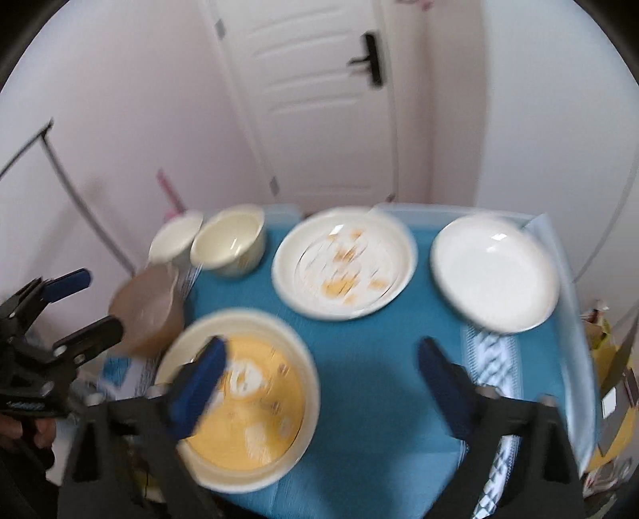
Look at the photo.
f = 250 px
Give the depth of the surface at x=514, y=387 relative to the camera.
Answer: The surface at x=514, y=387 sits about 17.1 centimetres away.
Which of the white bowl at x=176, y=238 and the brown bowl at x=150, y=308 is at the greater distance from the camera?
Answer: The white bowl is the more distant one.
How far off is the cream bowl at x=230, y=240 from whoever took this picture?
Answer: It's roughly 38.5 centimetres from the lens.
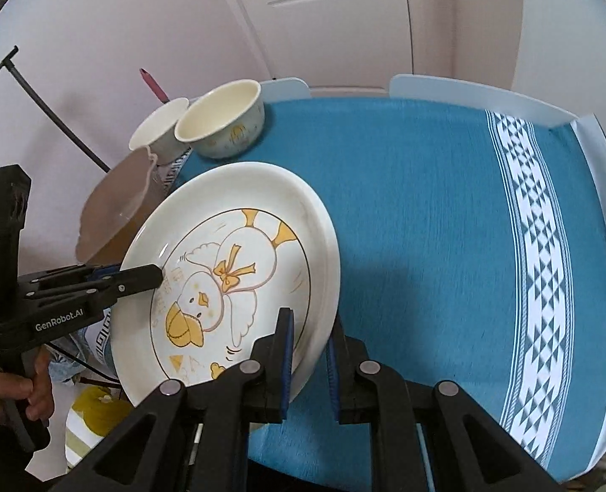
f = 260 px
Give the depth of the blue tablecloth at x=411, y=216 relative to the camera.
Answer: The blue tablecloth at x=411, y=216 sits about 19.4 centimetres away.
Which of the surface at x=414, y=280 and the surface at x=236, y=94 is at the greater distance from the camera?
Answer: The surface at x=236, y=94 is the more distant one.
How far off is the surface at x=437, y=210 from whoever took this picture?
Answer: It's roughly 19.0 centimetres from the lens.
